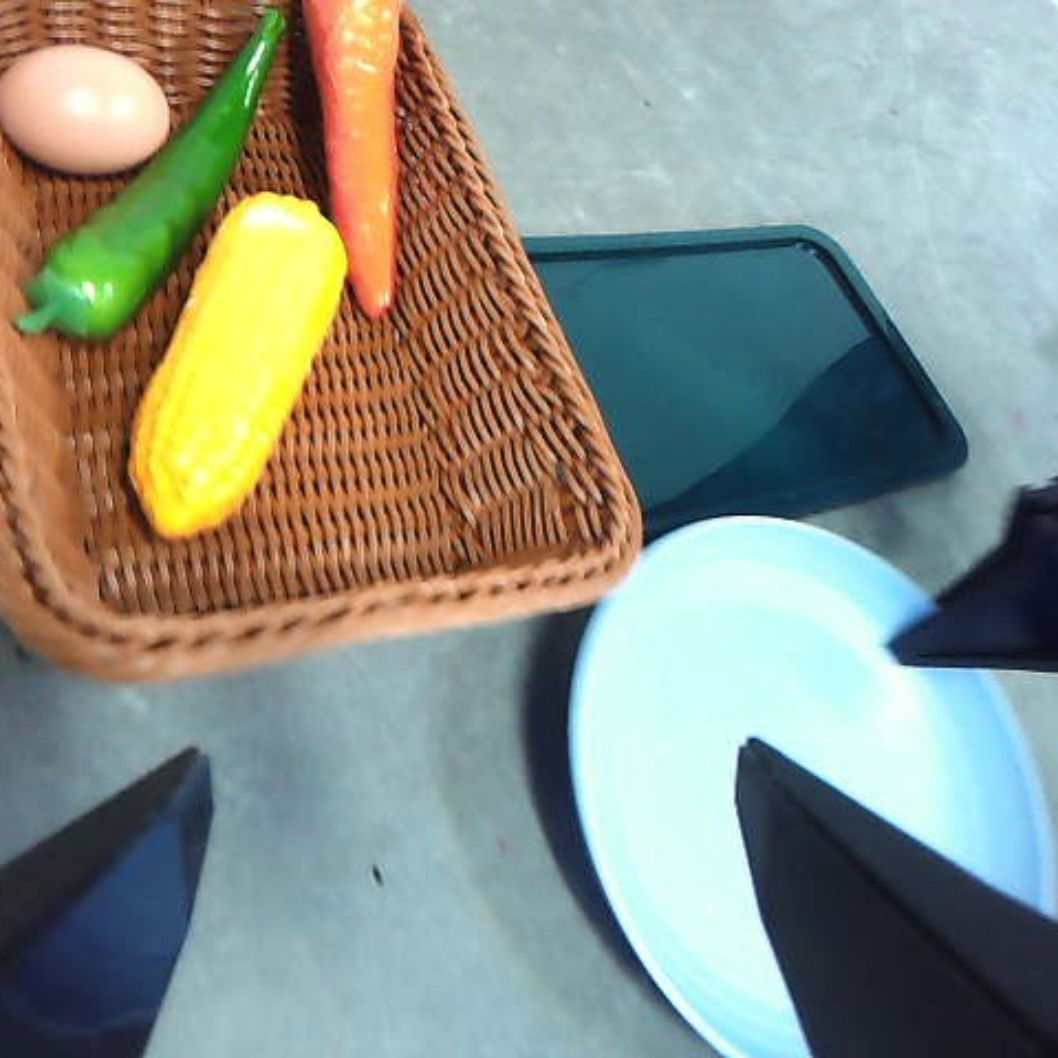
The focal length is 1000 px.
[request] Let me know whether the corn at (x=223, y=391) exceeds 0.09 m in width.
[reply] No
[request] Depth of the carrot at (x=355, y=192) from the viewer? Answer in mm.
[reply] 388 mm
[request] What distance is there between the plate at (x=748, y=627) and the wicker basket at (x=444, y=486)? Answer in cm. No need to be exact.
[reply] 14 cm
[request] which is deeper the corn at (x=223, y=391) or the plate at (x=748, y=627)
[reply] The plate
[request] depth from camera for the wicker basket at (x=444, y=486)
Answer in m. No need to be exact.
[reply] 0.38 m
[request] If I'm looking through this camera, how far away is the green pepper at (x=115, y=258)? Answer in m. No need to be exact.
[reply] 0.33 m
